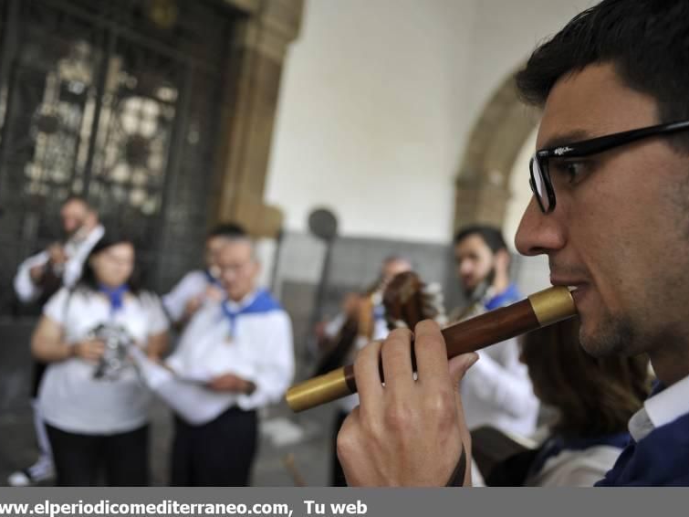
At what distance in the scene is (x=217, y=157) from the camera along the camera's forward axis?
646cm

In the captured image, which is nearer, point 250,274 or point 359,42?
point 250,274

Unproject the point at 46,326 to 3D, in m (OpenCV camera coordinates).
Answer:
(-1.45, 0.33, 2.90)

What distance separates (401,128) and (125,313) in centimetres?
651

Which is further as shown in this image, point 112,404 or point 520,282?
point 520,282

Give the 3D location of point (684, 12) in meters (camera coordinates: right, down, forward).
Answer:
(0.40, -0.29, 0.70)

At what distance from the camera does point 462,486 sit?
73 cm

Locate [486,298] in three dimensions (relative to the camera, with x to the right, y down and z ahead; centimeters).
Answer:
(73, 20, 306)

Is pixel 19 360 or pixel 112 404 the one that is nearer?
pixel 112 404

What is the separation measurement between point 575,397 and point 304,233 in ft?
18.5

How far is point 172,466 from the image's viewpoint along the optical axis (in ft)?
9.91

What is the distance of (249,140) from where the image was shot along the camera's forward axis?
6.37 m

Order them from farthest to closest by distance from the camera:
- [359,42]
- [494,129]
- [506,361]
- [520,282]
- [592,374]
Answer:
[494,129] → [359,42] → [520,282] → [506,361] → [592,374]

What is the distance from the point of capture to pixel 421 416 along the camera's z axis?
28.2 inches

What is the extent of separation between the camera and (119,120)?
557 centimetres

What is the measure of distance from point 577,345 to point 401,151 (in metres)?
7.71

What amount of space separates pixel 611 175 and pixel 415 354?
33 centimetres

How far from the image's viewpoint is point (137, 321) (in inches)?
123

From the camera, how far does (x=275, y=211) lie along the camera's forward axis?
677cm

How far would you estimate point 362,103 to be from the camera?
26.5ft

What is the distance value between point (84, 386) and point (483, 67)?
28.4 ft

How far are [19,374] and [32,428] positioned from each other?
562mm

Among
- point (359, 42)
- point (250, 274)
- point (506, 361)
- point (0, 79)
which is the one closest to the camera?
point (506, 361)
